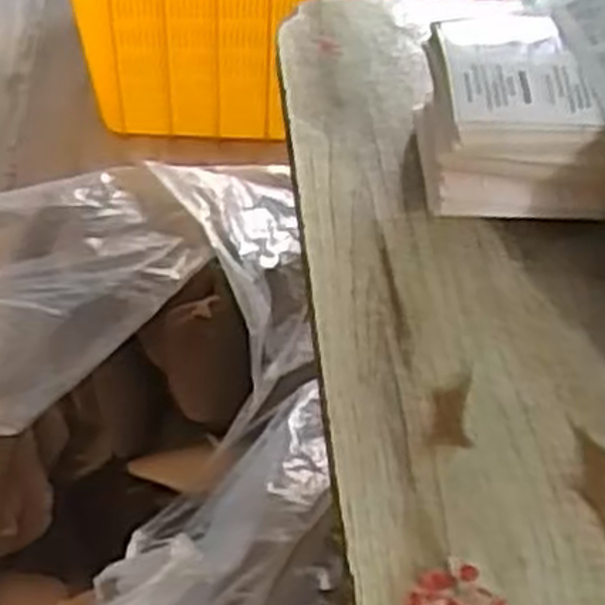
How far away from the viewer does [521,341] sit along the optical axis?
1.541 feet

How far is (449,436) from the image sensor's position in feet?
1.424

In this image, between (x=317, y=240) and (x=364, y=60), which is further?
(x=364, y=60)

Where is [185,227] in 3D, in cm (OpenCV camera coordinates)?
(-9.1, -5.8, 79.9)

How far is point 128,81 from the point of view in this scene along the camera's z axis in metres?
1.341

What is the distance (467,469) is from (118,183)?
46.0cm

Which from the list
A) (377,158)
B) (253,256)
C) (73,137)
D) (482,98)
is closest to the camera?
(482,98)

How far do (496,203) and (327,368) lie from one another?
11.9 centimetres

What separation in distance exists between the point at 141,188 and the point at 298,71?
26.1 centimetres

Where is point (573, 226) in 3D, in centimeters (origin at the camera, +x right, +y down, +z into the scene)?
(12.9, -3.8, 51.6)

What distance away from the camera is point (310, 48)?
598 mm

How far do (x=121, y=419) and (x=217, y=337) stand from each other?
0.099 m

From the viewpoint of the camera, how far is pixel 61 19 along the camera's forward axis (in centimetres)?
157.6

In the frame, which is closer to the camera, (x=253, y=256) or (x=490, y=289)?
(x=490, y=289)

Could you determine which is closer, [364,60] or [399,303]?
[399,303]

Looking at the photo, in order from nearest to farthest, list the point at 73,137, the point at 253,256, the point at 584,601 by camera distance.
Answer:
the point at 584,601, the point at 253,256, the point at 73,137

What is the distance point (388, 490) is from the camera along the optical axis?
41.6cm

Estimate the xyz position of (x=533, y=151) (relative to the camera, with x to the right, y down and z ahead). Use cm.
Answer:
(10.0, -6.7, 46.2)

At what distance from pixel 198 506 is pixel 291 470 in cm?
8.4

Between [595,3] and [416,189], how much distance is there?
0.122 meters

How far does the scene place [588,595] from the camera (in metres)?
0.396

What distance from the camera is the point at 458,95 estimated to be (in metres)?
0.463

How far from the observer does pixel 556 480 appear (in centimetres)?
42.7
